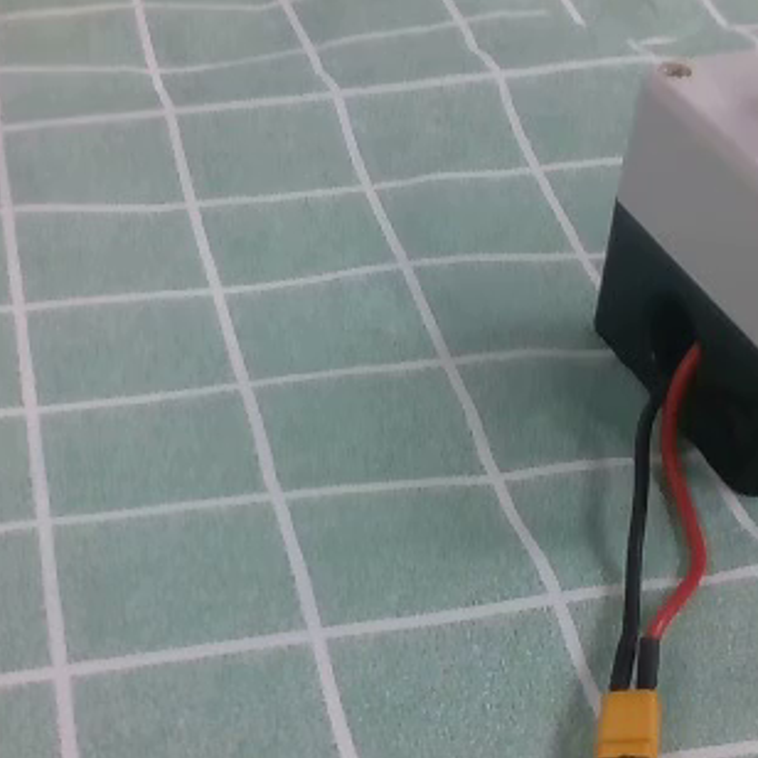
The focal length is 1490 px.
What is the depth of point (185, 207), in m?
0.39
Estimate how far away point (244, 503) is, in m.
0.31
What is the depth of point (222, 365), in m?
0.34
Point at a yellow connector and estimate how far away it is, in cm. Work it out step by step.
Position in the image: (628, 714)
Endpoints: (600, 723), (659, 726)
Apparent size = √((659 − 600)² + (726 − 723)²) = 59 px
Actual size ≈ 1.0 cm
Depth = focal length × actual size ÷ apparent size = 1490 × 1.0 ÷ 59 = 25.3 cm
